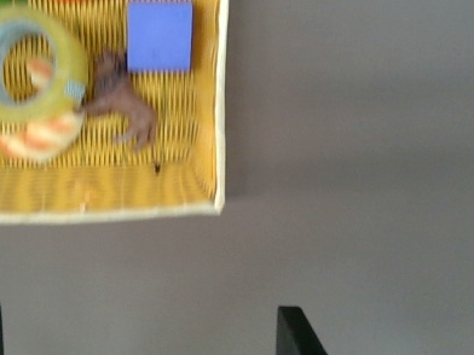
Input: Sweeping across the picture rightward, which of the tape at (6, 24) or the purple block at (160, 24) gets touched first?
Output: The tape.
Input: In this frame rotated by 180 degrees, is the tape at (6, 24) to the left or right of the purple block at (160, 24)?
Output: Right.
